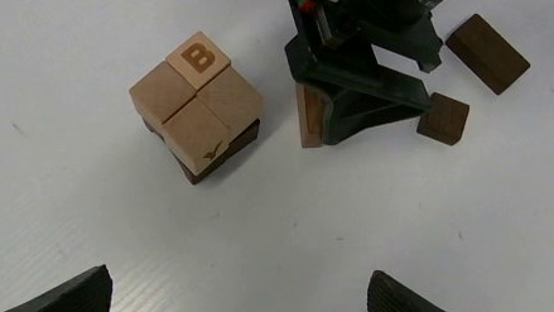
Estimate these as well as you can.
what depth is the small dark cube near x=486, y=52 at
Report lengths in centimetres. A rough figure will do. 38 centimetres
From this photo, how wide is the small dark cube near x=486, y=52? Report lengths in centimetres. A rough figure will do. 3 centimetres
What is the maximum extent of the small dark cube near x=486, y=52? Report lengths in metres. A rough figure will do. 0.06 metres
